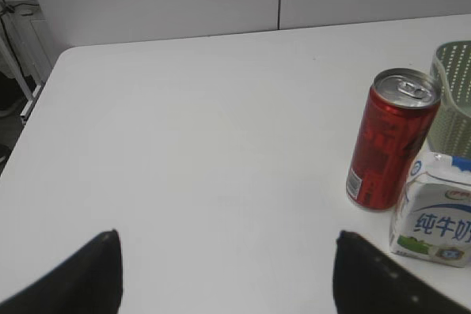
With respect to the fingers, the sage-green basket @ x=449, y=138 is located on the right.
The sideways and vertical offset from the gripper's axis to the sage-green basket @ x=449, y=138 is 23.5 centimeters to the right and 5.2 centimeters down.
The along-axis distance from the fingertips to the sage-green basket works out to 29.0 centimeters.
